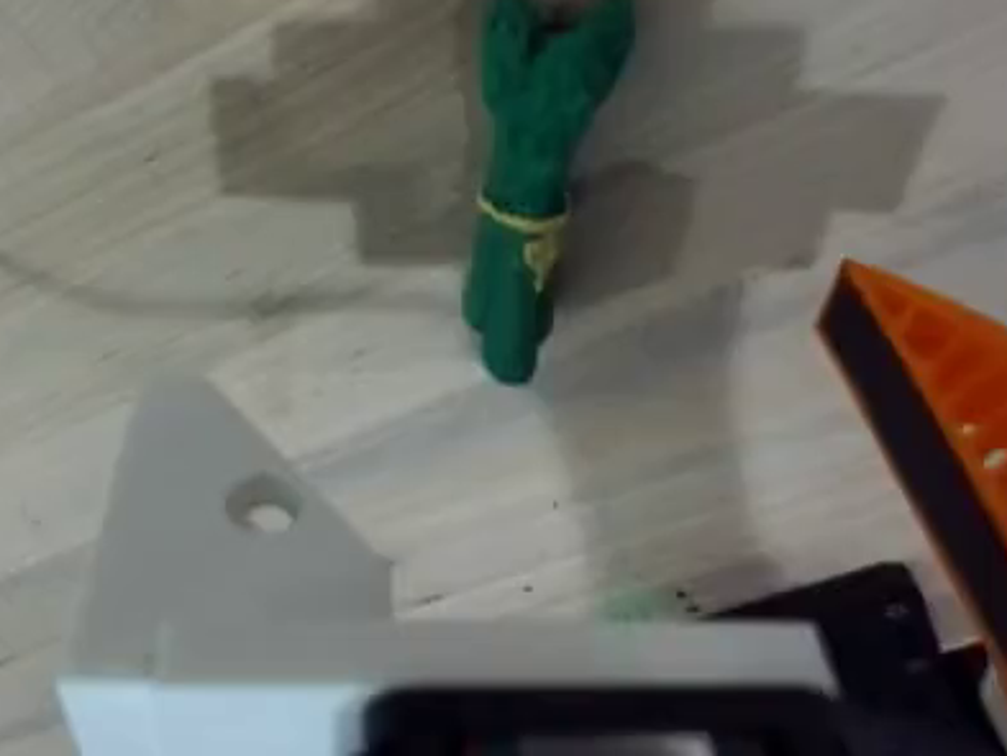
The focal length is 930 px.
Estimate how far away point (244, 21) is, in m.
0.214
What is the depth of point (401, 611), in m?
0.315
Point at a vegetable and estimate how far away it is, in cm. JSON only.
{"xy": [536, 180], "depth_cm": 20.7}
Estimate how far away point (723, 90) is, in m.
0.222
